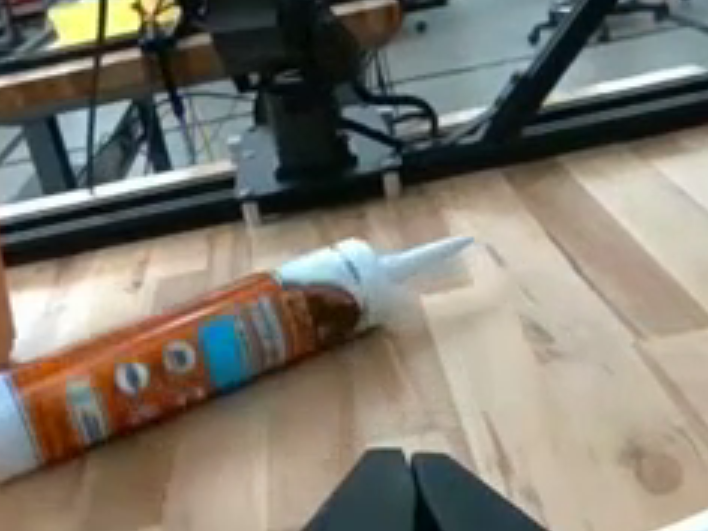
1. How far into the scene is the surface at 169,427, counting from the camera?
489 mm.
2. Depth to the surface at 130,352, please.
477 mm.
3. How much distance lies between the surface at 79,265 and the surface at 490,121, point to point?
340 mm.
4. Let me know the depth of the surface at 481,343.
508 mm.
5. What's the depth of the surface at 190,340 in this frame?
486 mm.
